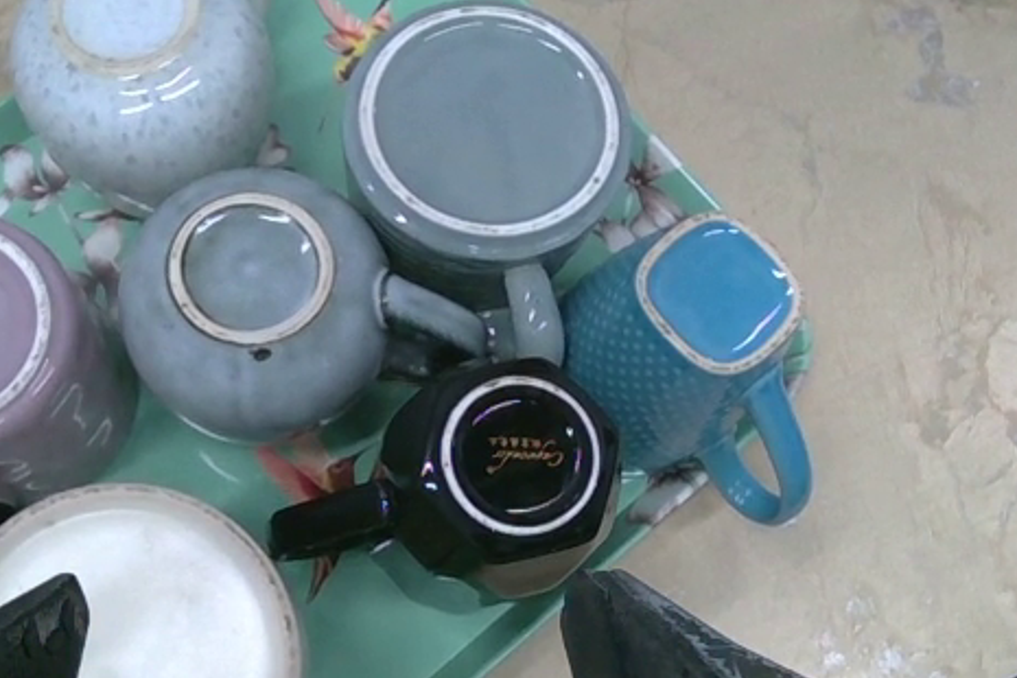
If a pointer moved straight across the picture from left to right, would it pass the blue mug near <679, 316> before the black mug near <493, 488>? no
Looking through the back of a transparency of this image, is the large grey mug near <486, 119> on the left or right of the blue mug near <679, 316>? right
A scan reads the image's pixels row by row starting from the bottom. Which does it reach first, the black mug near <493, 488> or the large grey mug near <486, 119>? the black mug
